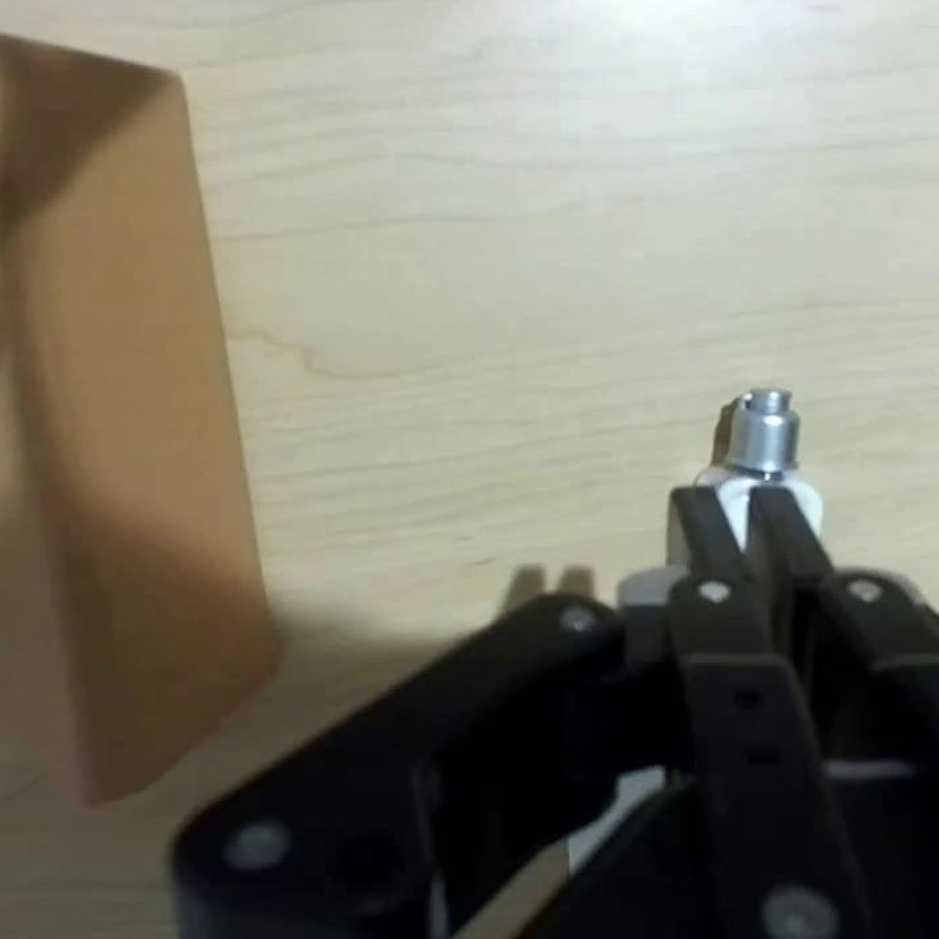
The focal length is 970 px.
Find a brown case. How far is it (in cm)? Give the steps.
Location: (48, 126)
Edge pixels: (30, 41), (159, 775)
Span in pixels = √((159 − 30)² + (775 − 41)²) = 745 px
Real span ≈ 15.7 cm
Depth = focal length × real span ÷ span in pixels = 970 × 15.7 ÷ 745 = 20.4 cm
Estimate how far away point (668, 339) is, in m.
0.267
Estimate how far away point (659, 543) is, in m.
0.279
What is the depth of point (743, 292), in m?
0.266
